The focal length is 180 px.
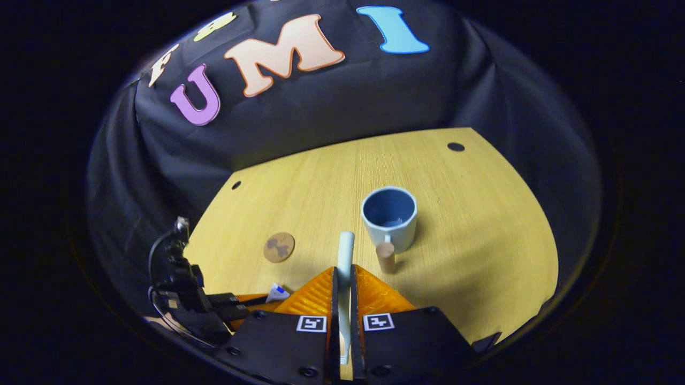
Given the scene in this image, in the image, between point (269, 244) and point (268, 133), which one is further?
point (268, 133)

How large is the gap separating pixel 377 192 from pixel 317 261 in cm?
18.7

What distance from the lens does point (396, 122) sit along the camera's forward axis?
1.772 ft

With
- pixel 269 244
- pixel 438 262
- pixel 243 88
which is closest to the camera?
pixel 438 262

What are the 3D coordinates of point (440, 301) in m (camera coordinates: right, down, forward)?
(0.151, 0.184, 0.185)

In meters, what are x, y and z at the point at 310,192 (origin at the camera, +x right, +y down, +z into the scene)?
(-0.090, -0.014, 0.471)

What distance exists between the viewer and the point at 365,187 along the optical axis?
0.424 m

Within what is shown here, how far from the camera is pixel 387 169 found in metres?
0.454

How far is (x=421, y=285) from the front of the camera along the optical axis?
21.8cm

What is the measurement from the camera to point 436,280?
215 mm

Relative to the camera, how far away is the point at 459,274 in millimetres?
205

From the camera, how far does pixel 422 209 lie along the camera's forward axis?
32.6 cm

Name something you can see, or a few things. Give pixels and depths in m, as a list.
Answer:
- cup (389, 217): 0.309 m
- coaster (278, 246): 0.352 m
- pale toothbrush (344, 256): 0.141 m
- desktop (481, 225): 0.250 m

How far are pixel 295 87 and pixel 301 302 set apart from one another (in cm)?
63.0

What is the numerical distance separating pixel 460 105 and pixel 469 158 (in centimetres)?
28.5

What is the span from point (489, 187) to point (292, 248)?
0.485 meters

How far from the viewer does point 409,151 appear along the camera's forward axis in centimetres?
49.1

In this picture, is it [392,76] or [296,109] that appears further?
[296,109]
